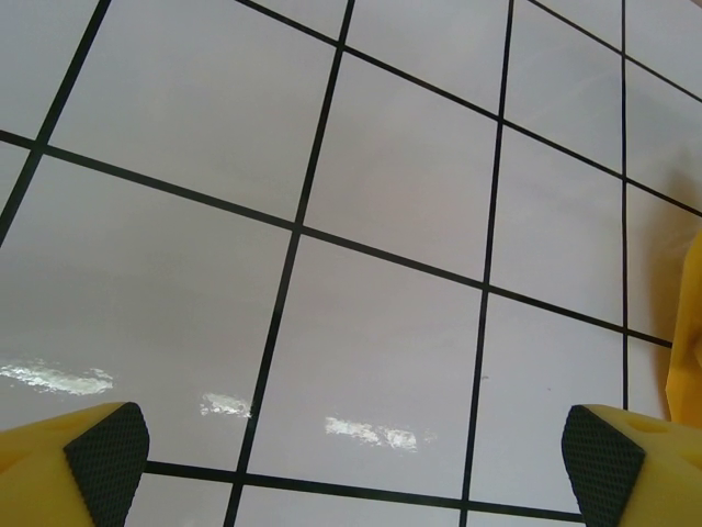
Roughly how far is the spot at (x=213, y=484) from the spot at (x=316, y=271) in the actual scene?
8.9 centimetres
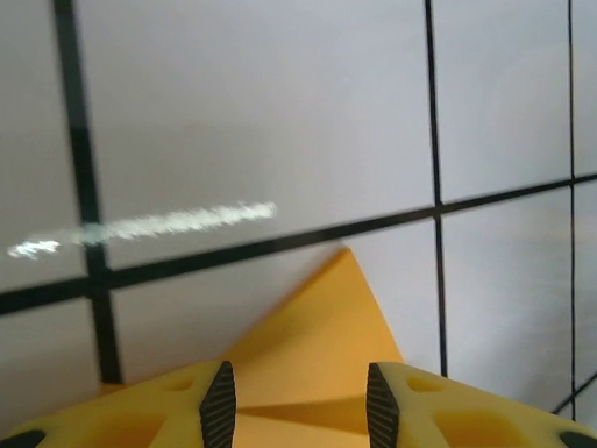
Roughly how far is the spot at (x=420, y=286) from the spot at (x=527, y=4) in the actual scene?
11.6 centimetres
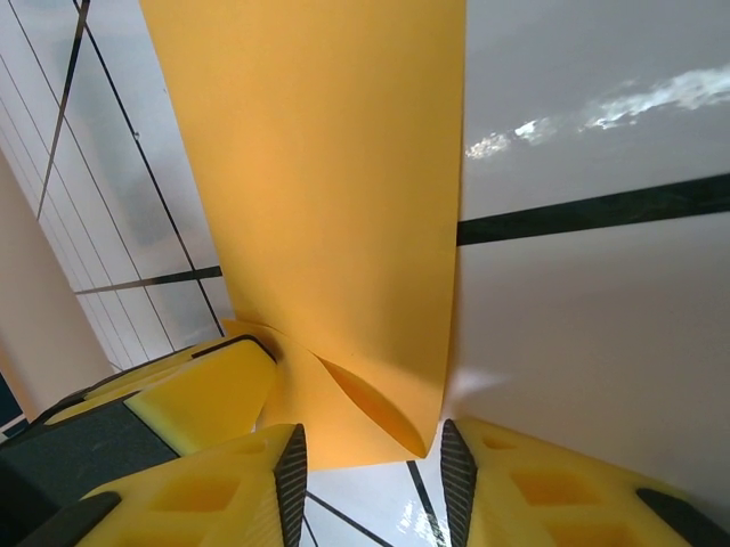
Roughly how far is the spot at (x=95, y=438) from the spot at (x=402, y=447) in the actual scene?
7.9 centimetres
